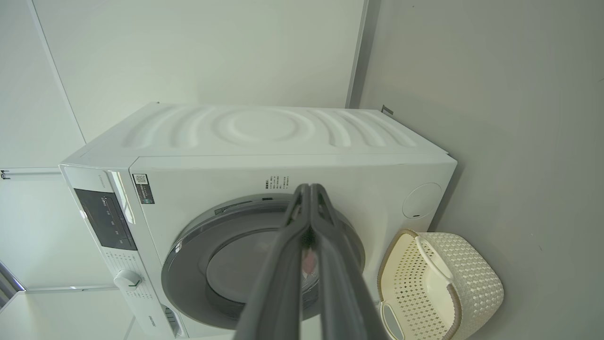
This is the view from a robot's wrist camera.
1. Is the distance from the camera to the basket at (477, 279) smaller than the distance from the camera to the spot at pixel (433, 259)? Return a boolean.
true
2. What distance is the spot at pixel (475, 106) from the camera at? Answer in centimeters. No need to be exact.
49 cm from the camera.
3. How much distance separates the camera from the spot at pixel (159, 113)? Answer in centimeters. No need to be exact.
Estimated at 60 cm.
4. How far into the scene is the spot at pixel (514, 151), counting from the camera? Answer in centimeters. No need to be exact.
It's 41 cm away.
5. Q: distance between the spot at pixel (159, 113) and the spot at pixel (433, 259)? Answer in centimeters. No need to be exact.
The distance is about 75 cm.
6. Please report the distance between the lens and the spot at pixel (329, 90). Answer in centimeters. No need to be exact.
The camera is 92 cm from the spot at pixel (329, 90).
